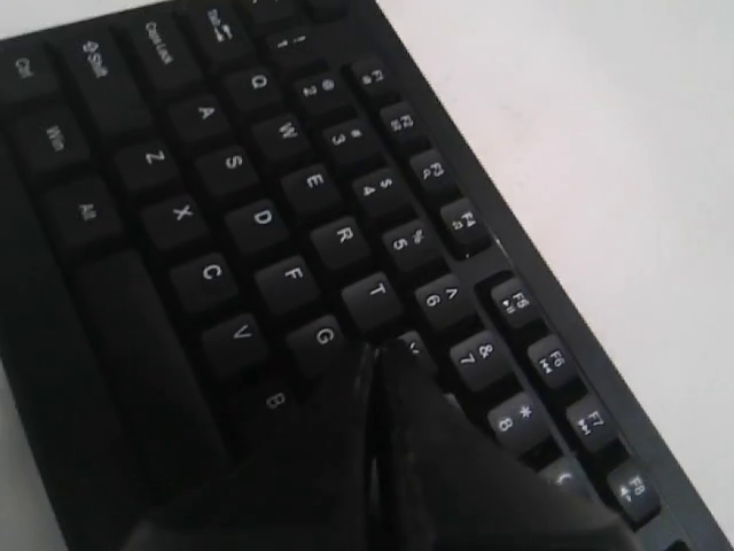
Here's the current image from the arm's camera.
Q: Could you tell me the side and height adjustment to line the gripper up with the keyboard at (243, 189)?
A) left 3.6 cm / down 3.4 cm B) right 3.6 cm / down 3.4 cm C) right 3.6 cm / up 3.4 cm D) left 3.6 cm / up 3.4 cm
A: D)
